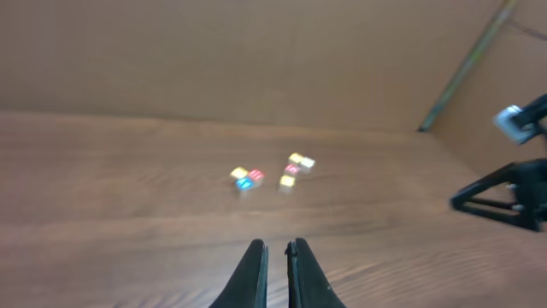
Along the viewing direction, how far away is the spot at pixel [385, 131]? Answer in cm. 112.6 centimeters.
Along the viewing direction, how far away is the spot at pixel [82, 173]? Answer in cm. 60.3 centimeters.
Along the viewing direction, how far away is the spot at pixel [73, 41]? Answer in cm. 67.1 centimeters.
Along the viewing direction, how far away is the spot at pixel [352, 131]? Answer in cm. 105.8 centimeters.
Along the viewing direction, how far away is the spot at pixel [249, 274]? Answer in cm. 7.0 centimeters.
Along the viewing direction, how far away is the spot at pixel [515, 50]? Answer in cm. 91.9 centimeters.
